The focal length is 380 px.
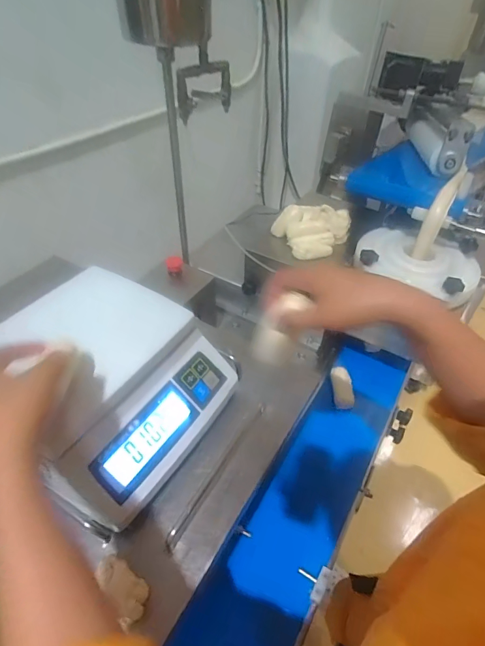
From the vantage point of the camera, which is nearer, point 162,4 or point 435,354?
point 435,354

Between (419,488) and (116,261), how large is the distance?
1.39 m

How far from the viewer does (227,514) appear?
457 millimetres

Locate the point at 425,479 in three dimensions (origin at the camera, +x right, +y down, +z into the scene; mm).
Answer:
(728, 624, 1467)

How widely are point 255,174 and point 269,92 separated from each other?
42.1 centimetres

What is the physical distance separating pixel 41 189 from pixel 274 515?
3.340 ft

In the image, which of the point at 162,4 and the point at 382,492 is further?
the point at 382,492

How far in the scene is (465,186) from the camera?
0.80 meters

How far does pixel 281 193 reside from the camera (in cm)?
227.2

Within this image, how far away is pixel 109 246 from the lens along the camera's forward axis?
1.21 meters

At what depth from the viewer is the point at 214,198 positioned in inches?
86.98

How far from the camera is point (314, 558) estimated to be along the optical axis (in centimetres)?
61.3

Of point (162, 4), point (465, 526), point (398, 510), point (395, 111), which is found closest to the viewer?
point (465, 526)

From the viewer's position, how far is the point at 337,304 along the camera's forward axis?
0.35 m

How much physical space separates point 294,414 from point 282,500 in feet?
0.69

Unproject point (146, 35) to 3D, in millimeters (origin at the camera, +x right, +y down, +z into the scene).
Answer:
(-141, -424, 589)

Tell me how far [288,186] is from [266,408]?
6.424 feet

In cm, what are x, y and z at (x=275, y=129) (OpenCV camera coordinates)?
(17.7, -99.8, 201.9)

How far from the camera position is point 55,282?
0.79 metres

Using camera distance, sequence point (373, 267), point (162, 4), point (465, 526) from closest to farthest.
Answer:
point (465, 526) < point (162, 4) < point (373, 267)

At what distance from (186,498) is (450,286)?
2.117 feet

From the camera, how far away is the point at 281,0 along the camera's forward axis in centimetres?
163.5
